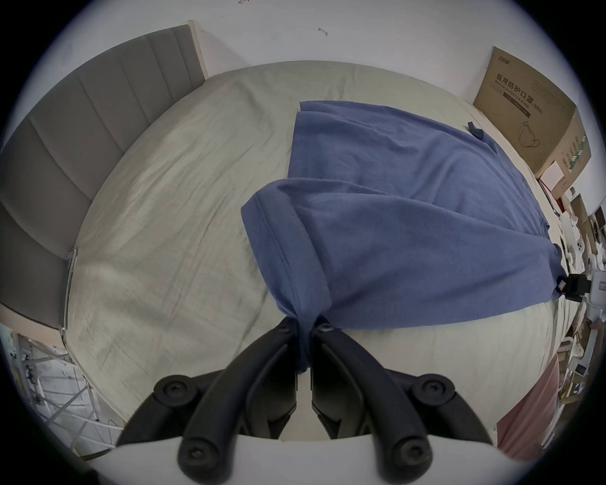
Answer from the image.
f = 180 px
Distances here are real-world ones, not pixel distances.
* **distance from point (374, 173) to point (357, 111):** 6.2 inches
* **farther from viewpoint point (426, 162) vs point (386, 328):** Point (426, 162)
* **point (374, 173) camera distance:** 7.1 inches
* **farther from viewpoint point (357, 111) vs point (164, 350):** Point (357, 111)
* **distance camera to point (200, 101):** 13.6 inches
